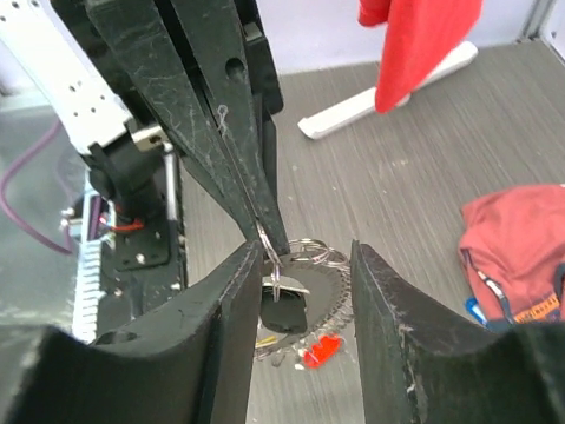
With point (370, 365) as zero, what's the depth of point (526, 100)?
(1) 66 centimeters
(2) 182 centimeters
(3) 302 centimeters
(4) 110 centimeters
(1) 66 centimeters
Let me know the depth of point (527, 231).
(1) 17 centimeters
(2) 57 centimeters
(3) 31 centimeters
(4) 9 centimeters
(2) 57 centimeters
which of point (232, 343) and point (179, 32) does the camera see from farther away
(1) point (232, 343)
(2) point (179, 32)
(2) point (179, 32)
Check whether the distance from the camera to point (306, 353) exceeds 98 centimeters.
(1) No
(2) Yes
(1) No
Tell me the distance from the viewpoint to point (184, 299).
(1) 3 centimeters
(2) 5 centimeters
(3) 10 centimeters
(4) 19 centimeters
(3) 10 centimeters
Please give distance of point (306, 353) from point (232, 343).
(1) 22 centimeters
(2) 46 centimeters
(2) 46 centimeters
